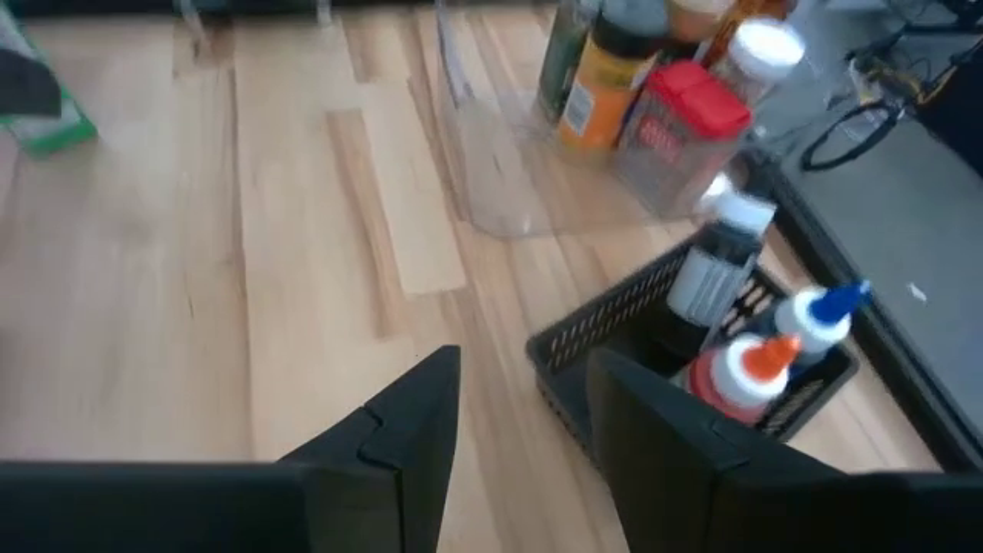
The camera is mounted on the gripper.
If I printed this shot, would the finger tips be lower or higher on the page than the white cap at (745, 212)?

In the shot, the finger tips appear lower than the white cap at (745, 212).

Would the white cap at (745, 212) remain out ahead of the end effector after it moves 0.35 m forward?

No

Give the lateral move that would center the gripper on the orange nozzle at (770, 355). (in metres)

It comes to 0.103 m right.

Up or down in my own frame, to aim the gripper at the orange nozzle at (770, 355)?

The gripper should go down.

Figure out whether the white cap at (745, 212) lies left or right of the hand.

It's right for the white cap at (745, 212).

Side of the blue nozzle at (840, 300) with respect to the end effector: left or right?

Pretty sure it's right.

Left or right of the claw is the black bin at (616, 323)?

Looks like right.

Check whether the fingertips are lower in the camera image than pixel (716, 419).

No.

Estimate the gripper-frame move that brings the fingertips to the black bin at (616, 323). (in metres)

The fingertips will meet the black bin at (616, 323) after a gripper-frame move of 0.069 m right, 0.078 m down and 0.183 m forward.

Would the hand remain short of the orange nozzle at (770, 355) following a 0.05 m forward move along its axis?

Yes

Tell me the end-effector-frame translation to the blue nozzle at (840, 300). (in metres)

Go 0.143 m right, 0.029 m down and 0.103 m forward.

